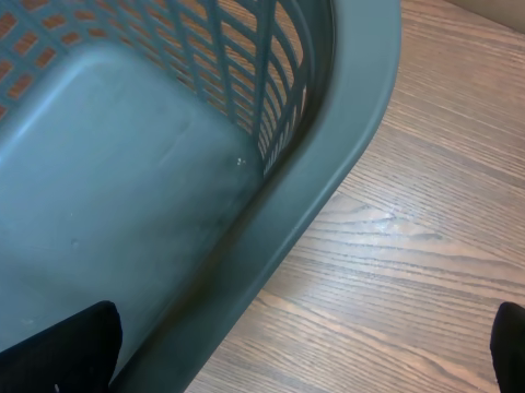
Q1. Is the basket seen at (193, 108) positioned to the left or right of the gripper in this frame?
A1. left

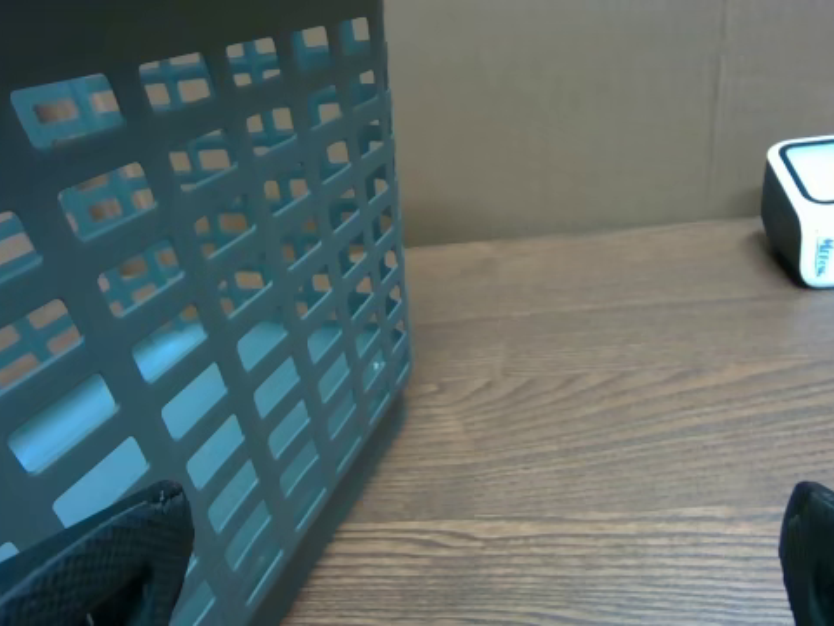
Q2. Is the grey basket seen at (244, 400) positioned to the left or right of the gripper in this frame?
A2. left

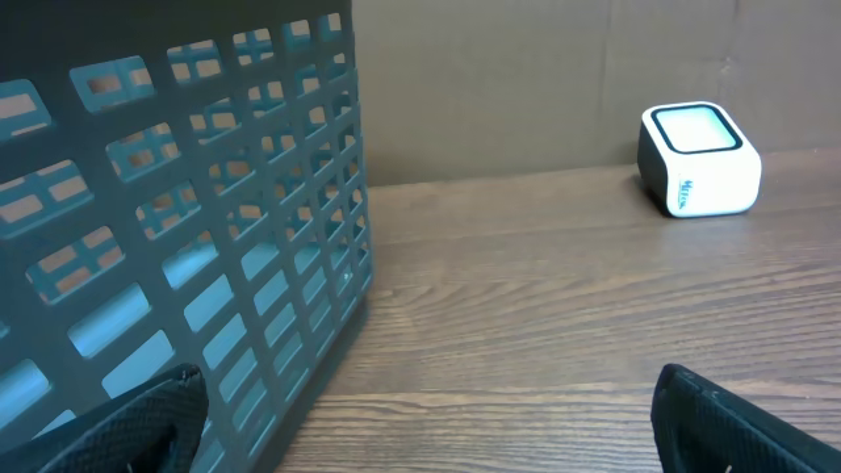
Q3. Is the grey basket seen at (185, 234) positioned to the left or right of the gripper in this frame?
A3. left

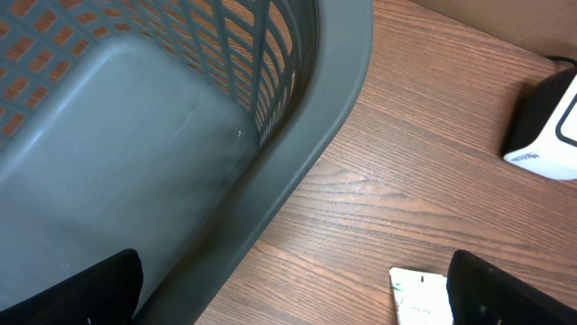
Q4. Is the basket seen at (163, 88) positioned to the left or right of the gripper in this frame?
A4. left

